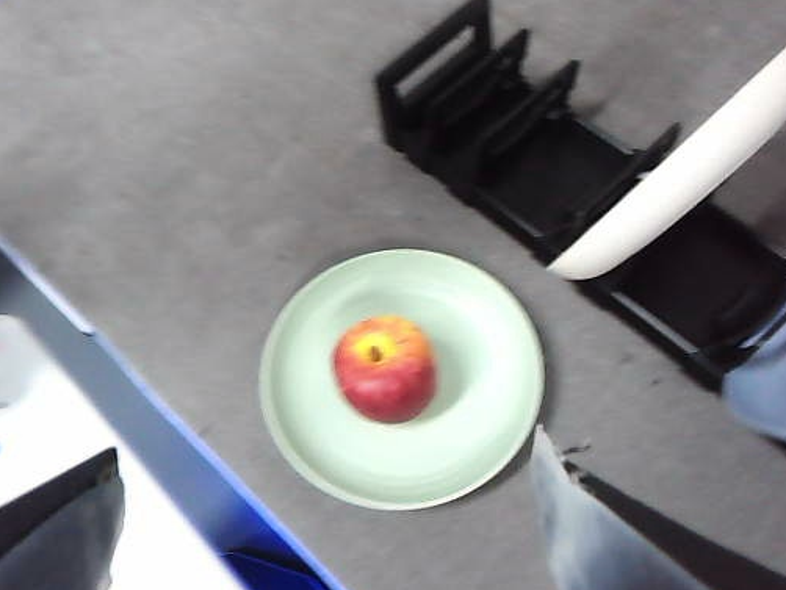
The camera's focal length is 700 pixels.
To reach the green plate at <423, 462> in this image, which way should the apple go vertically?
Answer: down
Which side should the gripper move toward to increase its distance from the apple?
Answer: left
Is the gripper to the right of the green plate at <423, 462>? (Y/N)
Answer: N
